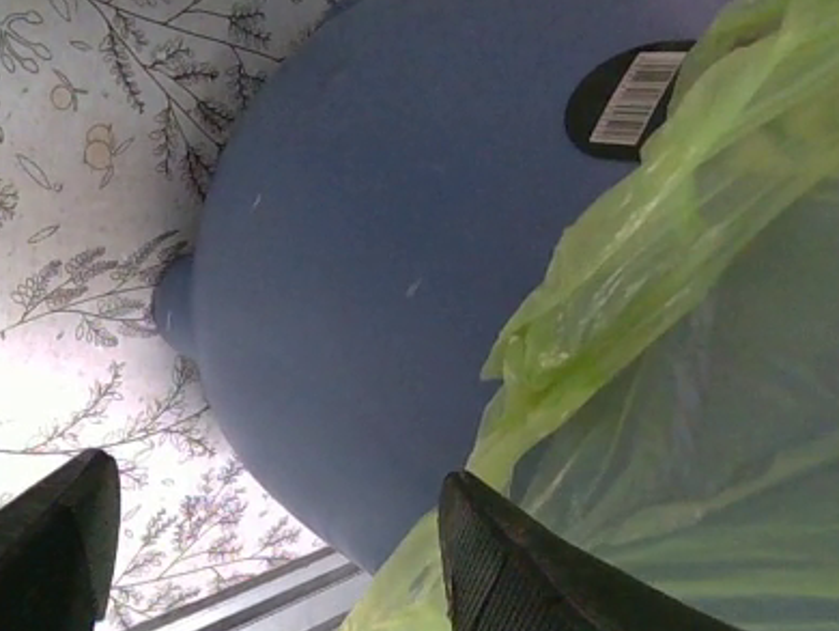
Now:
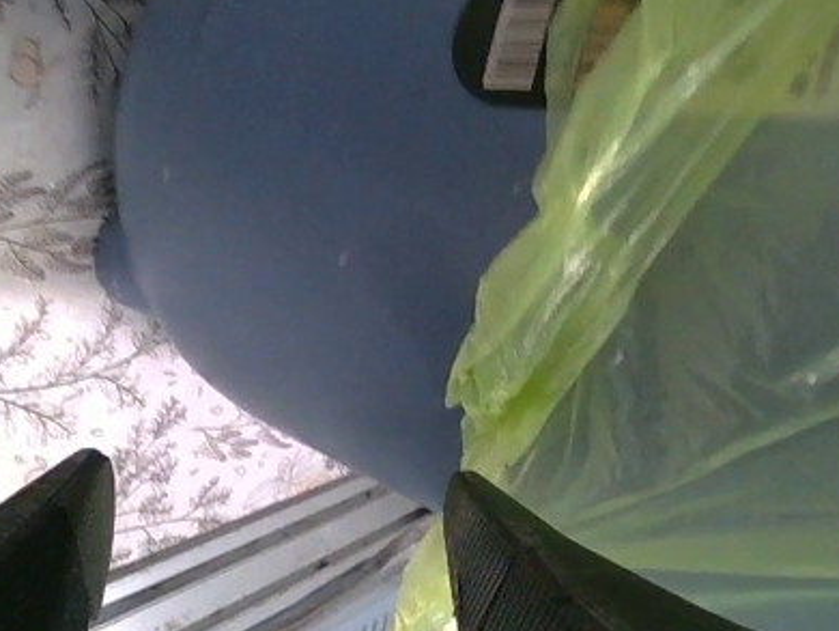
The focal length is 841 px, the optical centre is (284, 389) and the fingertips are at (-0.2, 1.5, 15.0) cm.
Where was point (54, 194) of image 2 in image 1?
[126, 266]
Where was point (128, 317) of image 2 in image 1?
[196, 374]
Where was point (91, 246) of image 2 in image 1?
[159, 308]
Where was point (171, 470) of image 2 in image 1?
[240, 513]
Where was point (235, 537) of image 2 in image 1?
[305, 572]
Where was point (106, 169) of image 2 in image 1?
[177, 236]
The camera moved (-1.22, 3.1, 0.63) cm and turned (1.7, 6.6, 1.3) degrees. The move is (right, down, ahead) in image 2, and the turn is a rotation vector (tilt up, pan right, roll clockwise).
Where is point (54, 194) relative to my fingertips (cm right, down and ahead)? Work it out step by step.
Match in image 1: (126, 266)
Lens distortion: small
With the camera's turn undone = (126, 266) rotated by (-1.7, -6.6, -1.3) degrees = (21, 293)
Disparity in y = 293 - 194 = 99 px
Pixels from centre = 293 - 389 = -96 px
Depth = (focal length * move down - pixels from centre * move ahead) / disparity = (841 * 3.1 - (-96) * 0.63) / 99 = (2607.1 - (-60.48)) / 99 = 2667.58 / 99 = 26.9 cm
Right of the camera = (x - centre x) * depth / focal length = (54 - 284) * 26.9 / 841 = -7.4 cm
Down from the camera = (y - centre y) * depth / focal length = (194 - 389) * 26.9 / 841 = -6.2 cm
Offset = (right, down, depth) - fingertips = (-7.4, -6.2, 26.9) - (-0.2, 1.5, 15.0) = (-7.2, -7.7, 11.9) cm
Between the fingers? no
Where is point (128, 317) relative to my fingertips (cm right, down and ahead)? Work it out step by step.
Match in image 1: (196, 374)
Lens distortion: small
With the camera's turn undone = (196, 374) rotated by (-1.7, -6.6, -1.3) degrees = (96, 402)
Disparity in y = 402 - 317 = 85 px
Pixels from centre = 402 - 389 = 13 px
Depth = (focal length * move down - pixels from centre * move ahead) / disparity = (841 * 3.1 - 13 * 0.63) / 85 = (2607.1 - 8.19) / 85 = 2598.91 / 85 = 30.6 cm
Right of the camera = (x - centre x) * depth / focal length = (128 - 284) * 30.6 / 841 = -5.7 cm
Down from the camera = (y - centre y) * depth / focal length = (317 - 389) * 30.6 / 841 = -2.6 cm
Offset = (right, down, depth) - fingertips = (-5.7, -2.6, 30.6) - (-0.2, 1.5, 15.0) = (-5.5, -4.1, 15.6) cm
Between the fingers? no
